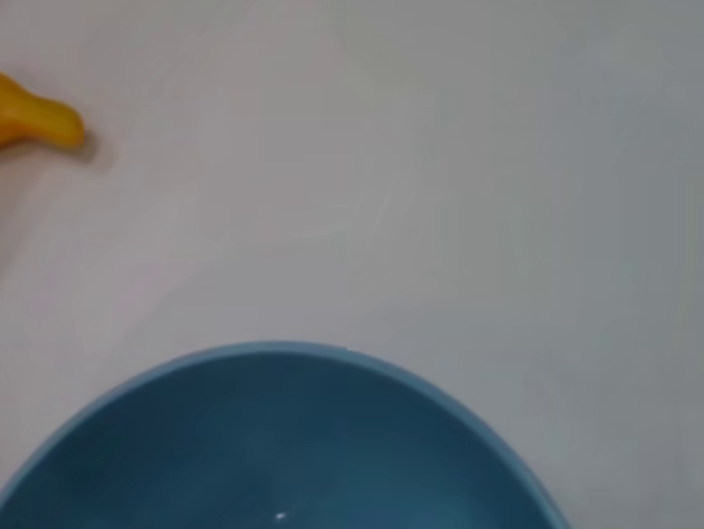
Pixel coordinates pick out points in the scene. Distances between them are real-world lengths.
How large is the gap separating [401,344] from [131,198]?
11.4 cm

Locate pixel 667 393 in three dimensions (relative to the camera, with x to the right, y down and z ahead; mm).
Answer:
(95, 39, 252)

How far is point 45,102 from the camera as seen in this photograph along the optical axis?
0.303 metres

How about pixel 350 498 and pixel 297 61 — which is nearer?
pixel 350 498

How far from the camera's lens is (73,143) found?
0.305 metres

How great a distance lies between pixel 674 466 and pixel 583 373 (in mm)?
36

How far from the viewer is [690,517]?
0.789ft

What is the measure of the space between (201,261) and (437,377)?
9.2 cm

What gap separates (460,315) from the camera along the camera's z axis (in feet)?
0.879

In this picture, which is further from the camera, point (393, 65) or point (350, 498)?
point (393, 65)

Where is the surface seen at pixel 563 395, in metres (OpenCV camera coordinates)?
(0.065, 0.040, 0.256)

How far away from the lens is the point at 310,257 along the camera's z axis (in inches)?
11.17

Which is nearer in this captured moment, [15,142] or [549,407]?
[549,407]

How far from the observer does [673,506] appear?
9.53 inches

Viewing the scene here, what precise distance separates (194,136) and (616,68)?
0.153m

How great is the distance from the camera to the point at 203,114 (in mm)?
310

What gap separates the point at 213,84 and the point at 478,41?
0.327ft

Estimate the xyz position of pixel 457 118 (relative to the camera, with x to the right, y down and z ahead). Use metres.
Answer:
(0.037, -0.051, 0.290)

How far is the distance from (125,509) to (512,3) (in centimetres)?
21.3

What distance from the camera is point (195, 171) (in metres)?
0.303

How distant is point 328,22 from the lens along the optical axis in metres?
0.311
